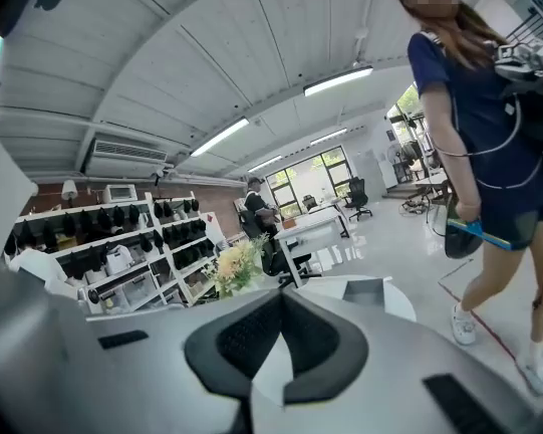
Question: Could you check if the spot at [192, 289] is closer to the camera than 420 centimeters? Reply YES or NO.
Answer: YES

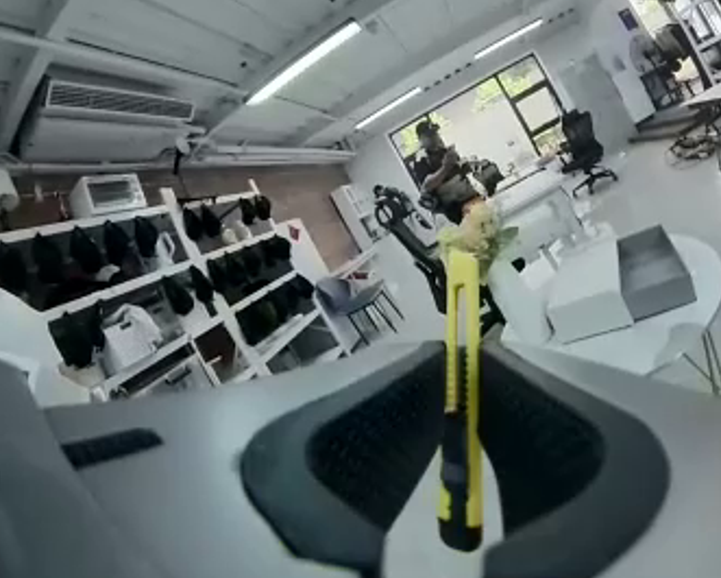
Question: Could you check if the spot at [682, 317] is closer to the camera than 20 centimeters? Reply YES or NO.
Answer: NO

